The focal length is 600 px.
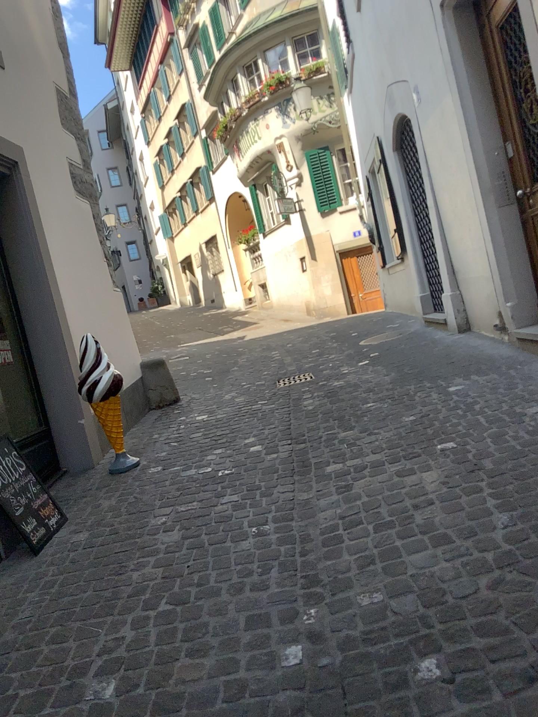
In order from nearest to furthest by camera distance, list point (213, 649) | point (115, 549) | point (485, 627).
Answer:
point (485, 627) → point (213, 649) → point (115, 549)

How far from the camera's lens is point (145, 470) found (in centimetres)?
399

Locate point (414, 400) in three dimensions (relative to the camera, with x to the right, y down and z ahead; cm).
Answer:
(99, 30, 407)

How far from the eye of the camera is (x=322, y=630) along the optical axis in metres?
1.96

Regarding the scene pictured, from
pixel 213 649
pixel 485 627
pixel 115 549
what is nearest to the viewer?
pixel 485 627

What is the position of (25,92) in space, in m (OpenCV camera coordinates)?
(-1.96, -2.11, 4.78)

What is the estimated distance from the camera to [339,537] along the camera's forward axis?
8.23 ft

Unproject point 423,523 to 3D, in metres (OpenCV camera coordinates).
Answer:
(0.62, 0.68, 2.42)

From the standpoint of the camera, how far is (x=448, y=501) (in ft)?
8.30

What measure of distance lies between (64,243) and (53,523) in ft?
8.23

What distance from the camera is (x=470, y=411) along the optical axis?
352 cm

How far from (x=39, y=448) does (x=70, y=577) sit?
197cm

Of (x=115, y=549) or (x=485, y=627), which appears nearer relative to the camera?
(x=485, y=627)

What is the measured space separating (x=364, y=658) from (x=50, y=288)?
3.44 meters

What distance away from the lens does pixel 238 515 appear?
9.68ft

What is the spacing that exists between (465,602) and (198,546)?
1.26 meters

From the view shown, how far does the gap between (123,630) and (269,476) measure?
1.34 meters

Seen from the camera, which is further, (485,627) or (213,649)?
(213,649)

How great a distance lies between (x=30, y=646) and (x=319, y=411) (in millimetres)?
2615

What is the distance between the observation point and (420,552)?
2.23m

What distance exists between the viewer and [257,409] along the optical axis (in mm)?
4926

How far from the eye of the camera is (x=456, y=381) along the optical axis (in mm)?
4266
